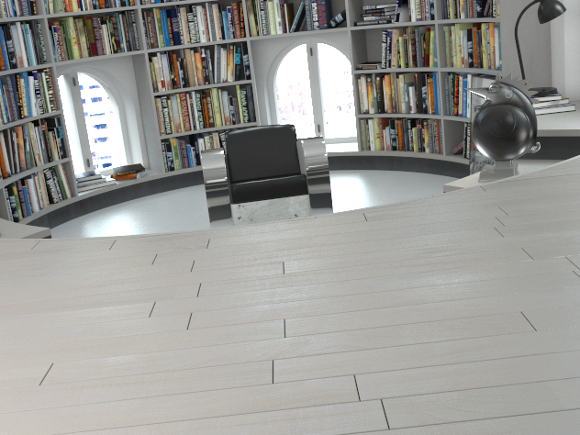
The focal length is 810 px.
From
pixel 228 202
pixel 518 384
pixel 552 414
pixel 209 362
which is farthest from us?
pixel 228 202

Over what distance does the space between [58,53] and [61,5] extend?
0.39 meters

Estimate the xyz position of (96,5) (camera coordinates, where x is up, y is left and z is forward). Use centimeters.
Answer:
(179, 163, 688)

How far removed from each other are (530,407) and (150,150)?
626 centimetres

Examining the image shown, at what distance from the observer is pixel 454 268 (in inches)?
99.4

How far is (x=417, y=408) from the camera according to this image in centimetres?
171

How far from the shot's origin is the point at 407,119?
7095mm

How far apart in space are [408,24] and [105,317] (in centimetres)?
496

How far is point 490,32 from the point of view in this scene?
236 inches

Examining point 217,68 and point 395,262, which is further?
point 217,68

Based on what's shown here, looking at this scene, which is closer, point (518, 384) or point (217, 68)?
point (518, 384)

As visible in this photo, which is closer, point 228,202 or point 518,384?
point 518,384

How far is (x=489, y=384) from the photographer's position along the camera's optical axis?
1.77 metres

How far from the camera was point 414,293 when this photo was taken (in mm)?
2357

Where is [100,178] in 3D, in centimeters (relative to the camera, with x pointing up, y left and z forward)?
(34, 166, 711)

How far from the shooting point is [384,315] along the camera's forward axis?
2219 millimetres

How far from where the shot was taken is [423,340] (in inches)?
80.2

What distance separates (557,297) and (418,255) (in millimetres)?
573

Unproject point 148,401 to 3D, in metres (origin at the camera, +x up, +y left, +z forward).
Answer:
(-0.42, 0.33, 1.88)

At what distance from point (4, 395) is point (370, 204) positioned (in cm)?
444

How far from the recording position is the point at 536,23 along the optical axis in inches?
223

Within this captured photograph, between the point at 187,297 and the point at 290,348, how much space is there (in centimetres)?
56

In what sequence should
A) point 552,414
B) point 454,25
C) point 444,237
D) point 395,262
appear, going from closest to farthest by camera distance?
point 552,414, point 395,262, point 444,237, point 454,25
